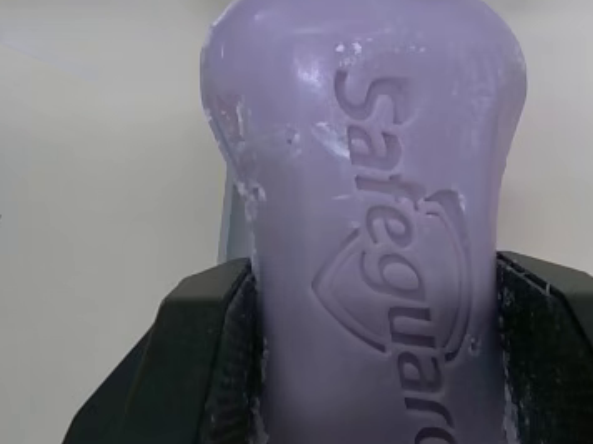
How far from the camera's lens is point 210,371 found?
66 mm

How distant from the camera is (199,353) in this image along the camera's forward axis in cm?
6.7

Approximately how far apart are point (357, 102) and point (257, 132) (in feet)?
0.047

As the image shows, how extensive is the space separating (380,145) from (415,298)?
21 mm

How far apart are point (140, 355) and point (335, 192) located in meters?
0.033

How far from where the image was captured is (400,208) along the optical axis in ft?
0.286

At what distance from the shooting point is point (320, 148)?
0.287ft

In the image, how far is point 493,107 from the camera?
3.72 inches

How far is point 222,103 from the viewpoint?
0.096m

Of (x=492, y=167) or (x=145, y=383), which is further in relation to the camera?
(x=492, y=167)

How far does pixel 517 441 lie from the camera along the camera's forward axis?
0.086 m

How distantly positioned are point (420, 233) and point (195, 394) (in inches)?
1.51

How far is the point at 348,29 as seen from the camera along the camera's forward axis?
0.092 m

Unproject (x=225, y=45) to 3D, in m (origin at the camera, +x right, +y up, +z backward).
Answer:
(-0.010, 0.026, -0.096)

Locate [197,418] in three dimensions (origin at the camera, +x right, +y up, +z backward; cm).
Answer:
(-0.9, -1.9, -6.2)

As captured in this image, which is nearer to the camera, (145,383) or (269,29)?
(145,383)

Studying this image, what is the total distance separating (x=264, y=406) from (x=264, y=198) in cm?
2.8

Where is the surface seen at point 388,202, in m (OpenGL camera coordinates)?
(0.012, 0.003, -0.087)

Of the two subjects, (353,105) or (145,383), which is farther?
(353,105)

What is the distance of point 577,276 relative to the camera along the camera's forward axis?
0.078 metres

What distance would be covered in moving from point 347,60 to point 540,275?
38 millimetres
